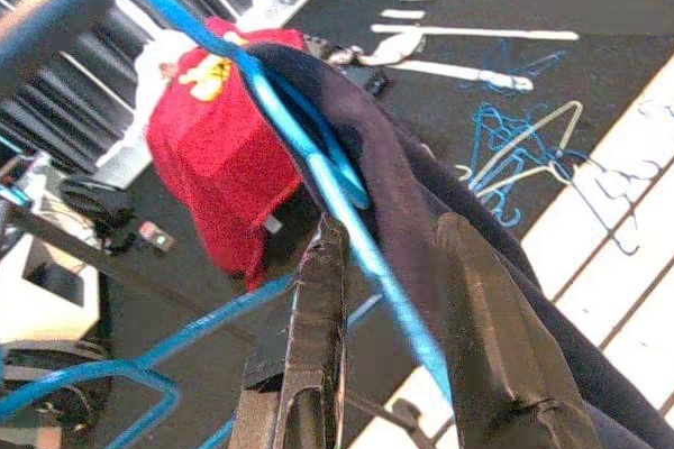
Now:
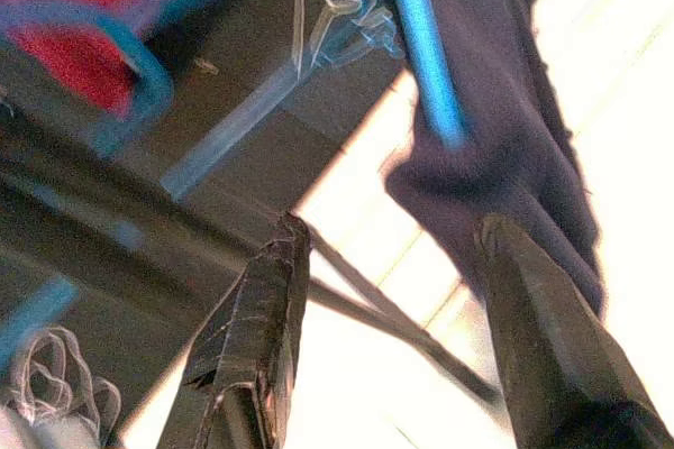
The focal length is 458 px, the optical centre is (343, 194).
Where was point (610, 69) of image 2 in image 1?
out of view
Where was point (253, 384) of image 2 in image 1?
on the gripper
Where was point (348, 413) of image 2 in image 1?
out of view
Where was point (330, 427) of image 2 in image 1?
out of view
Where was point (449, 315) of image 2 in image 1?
out of view
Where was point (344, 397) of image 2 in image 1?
out of view
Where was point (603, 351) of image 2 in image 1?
on the gripper
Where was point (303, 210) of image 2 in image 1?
[406, 386]
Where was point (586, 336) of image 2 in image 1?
on the gripper
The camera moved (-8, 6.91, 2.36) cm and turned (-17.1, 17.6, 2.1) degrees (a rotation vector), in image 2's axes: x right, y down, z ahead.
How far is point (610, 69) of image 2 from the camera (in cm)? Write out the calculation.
Match in image 1: out of view, so can't triangulate
Estimated depth ≈ 89.0 cm
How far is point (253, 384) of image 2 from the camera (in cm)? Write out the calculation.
Match in image 1: it moves with the camera, so can't triangulate
Estimated depth ≈ 6.3 cm
